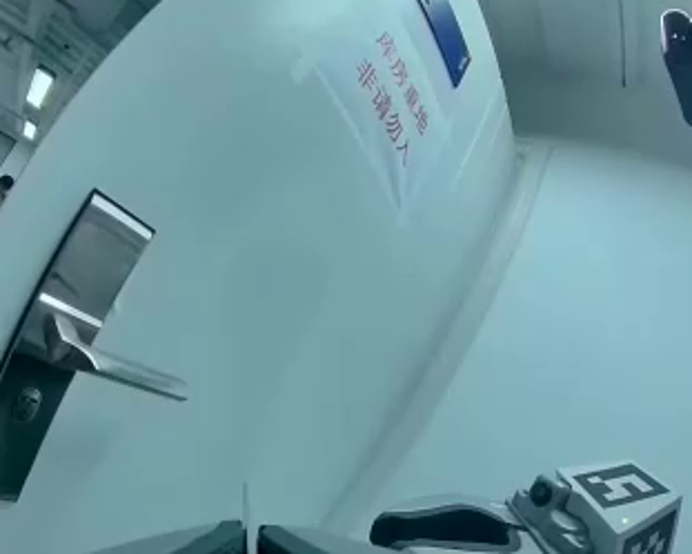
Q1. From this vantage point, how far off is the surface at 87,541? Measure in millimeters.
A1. Roughly 250 mm.

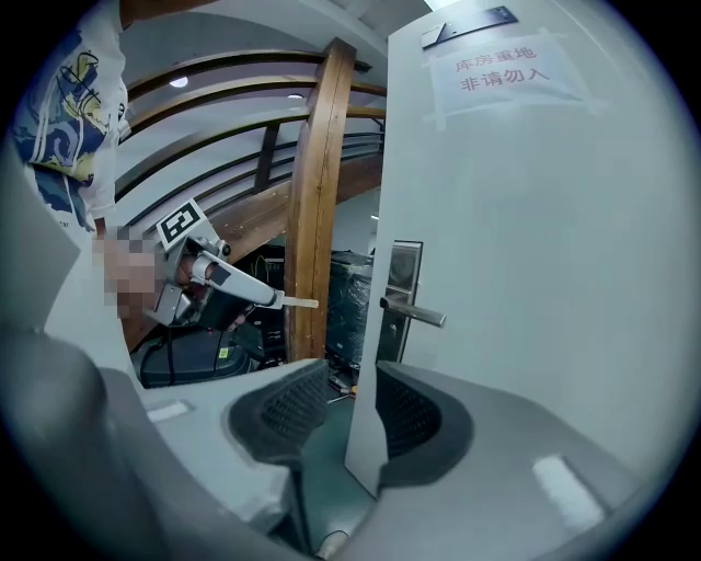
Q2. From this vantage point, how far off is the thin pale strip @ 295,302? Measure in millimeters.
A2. Roughly 208 mm.

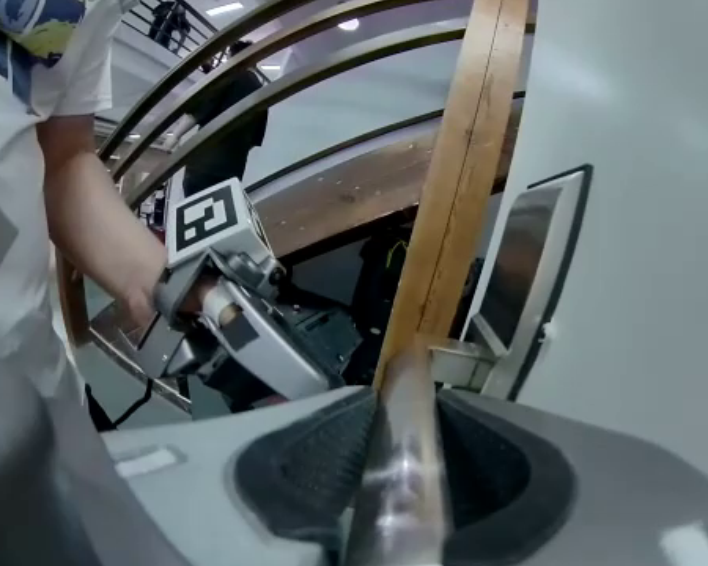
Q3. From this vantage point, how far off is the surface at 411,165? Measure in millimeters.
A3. Roughly 603 mm.

